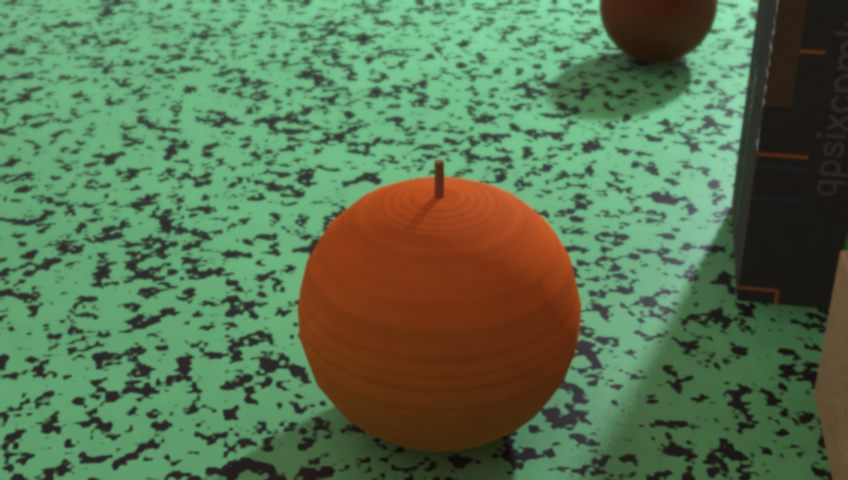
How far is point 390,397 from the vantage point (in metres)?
0.30

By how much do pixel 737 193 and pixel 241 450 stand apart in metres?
0.21

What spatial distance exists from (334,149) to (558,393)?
19.0 cm

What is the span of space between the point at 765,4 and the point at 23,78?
1.181ft

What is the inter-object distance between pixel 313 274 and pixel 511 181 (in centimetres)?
18.2

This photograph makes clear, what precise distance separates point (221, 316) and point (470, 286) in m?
0.13

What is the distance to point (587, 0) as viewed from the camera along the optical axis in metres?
0.69

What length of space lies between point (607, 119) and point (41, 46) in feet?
0.97

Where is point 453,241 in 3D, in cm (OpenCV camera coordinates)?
(0.7, 0.0, 30.4)

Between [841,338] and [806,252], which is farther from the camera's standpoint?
[806,252]

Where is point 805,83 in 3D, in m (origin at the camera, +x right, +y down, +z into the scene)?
(0.115, -0.047, 0.367)

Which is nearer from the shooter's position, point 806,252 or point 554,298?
point 554,298

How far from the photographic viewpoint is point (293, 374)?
372 mm

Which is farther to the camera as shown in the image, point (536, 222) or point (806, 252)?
point (806, 252)

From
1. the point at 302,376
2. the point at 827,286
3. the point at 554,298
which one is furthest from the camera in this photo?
the point at 827,286

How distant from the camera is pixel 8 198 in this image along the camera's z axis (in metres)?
0.48

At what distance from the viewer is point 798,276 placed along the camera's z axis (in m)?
0.40

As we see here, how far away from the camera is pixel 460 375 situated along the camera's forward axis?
0.984 ft

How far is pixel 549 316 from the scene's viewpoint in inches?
12.17

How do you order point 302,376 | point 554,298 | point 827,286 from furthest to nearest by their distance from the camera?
point 827,286
point 302,376
point 554,298

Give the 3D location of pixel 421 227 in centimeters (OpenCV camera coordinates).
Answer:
(-0.1, -0.3, 30.8)

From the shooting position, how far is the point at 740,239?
0.41 meters

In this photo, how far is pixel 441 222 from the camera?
0.31 m
